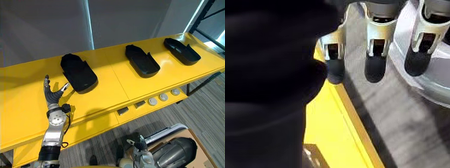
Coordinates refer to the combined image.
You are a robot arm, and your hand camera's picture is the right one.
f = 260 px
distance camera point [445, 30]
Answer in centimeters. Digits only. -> 12.5
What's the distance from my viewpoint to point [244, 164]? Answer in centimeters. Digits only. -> 5.1
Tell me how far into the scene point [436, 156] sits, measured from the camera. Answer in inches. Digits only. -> 23.6
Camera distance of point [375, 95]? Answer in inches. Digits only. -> 28.8
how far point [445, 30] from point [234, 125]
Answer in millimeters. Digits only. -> 108
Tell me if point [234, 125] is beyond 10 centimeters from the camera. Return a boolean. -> False
